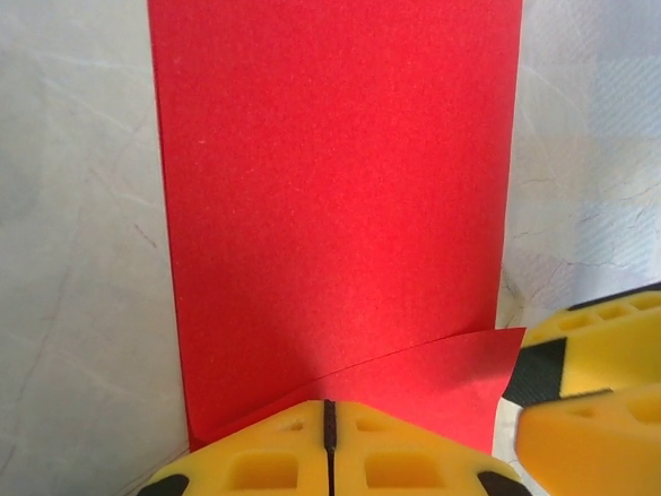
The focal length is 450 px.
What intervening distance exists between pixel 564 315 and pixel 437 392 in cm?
6.2

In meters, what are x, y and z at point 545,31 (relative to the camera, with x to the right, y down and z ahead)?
(0.063, -0.064, 0.131)

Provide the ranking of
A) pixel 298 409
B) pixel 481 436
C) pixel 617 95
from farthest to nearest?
pixel 617 95 > pixel 481 436 > pixel 298 409

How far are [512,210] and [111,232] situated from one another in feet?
0.379

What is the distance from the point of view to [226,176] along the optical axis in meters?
0.070

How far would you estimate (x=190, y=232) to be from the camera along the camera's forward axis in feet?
0.222

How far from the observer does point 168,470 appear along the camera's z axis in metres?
0.064

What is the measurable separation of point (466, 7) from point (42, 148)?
3.70 inches

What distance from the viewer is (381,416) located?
8.1cm

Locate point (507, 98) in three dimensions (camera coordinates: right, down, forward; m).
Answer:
(0.049, -0.041, 0.123)

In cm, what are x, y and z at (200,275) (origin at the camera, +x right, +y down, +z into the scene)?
(-2.1, 0.4, 7.0)

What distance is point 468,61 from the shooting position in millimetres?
108

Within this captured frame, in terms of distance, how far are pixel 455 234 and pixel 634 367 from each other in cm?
7.5

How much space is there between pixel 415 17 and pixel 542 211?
0.088 meters

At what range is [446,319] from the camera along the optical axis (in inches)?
4.74

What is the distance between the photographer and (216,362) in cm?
7.5

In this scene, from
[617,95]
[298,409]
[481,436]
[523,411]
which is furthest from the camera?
[617,95]

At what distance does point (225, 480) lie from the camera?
0.210 feet

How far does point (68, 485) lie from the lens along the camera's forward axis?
0.062 metres

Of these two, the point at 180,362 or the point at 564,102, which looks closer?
the point at 180,362

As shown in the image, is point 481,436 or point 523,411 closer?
point 523,411

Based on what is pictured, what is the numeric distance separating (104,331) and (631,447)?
0.098m

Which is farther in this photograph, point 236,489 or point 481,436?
point 481,436
